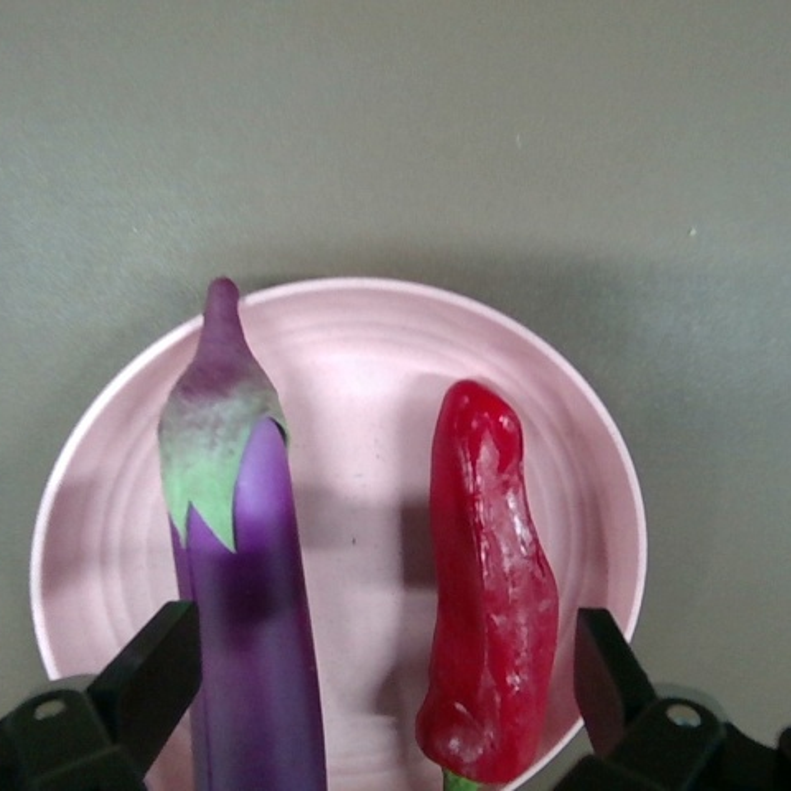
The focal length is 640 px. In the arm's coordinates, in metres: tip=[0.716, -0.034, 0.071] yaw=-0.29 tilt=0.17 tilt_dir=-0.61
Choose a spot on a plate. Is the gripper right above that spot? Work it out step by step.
Plate: at (356, 379)
Going straight down, the gripper lands at: (369, 552)
Gap right in the image ≈ -0.003 m
Gap up in the image ≈ 0.063 m
Image right, in the arm's axes = (cos(yaw), sin(yaw)) = (cos(-0.29), sin(-0.29)) = (0.958, -0.286)
Image up, in the arm's axes = (-sin(yaw), cos(yaw)) = (0.286, 0.958)
Move = gap right × image right + gap up × image up = -0.003 × (0.958, -0.286) + 0.063 × (0.286, 0.958) = (0.015, 0.061) m
New position = tip + move = (0.716, -0.034) + (0.015, 0.061) = (0.731, 0.027) m
Distance to move = √(0.015² + 0.061²) = 0.063 m
Lined up (within 0.02 m)? 0.063 ≥ 0.02, so no
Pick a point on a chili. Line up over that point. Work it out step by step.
Chili: at (490, 610)
Going straight down, the gripper lands at: (369, 552)
Gap right in the image ≈ 0.035 m
Gap up in the image ≈ -0.007 m
Image right, in the arm's axes = (cos(yaw), sin(yaw)) = (cos(-0.29), sin(-0.29)) = (0.958, -0.286)
Image up, in the arm's axes = (-sin(yaw), cos(yaw)) = (0.286, 0.958)
Move = gap right × image right + gap up × image up = 0.035 × (0.958, -0.286) + (-0.007) × (0.286, 0.958) = (0.032, -0.017) m
New position = tip + move = (0.716, -0.034) + (0.032, -0.017) = (0.748, -0.051) m
Distance to move = √(0.032² + (-0.017)²) = 0.036 m
Lined up before moving (within 0.02 m)? 0.036 ≥ 0.02, so no
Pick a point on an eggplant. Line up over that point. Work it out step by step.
Eggplant: at (251, 627)
Going straight down, the gripper lands at: (369, 552)
Gap right in the image ≈ -0.036 m
Gap up in the image ≈ 0.002 m
Image right, in the arm's axes = (cos(yaw), sin(yaw)) = (cos(-0.29), sin(-0.29)) = (0.958, -0.286)
Image up, in the arm's axes = (-sin(yaw), cos(yaw)) = (0.286, 0.958)
Move = gap right × image right + gap up × image up = -0.036 × (0.958, -0.286) + 0.002 × (0.286, 0.958) = (-0.034, 0.012) m
New position = tip + move = (0.716, -0.034) + (-0.034, 0.012) = (0.682, -0.022) m
Distance to move = √((-0.034)² + 0.012²) = 0.036 m
Lined up before moving (within 0.02 m)? 0.036 ≥ 0.02, so no
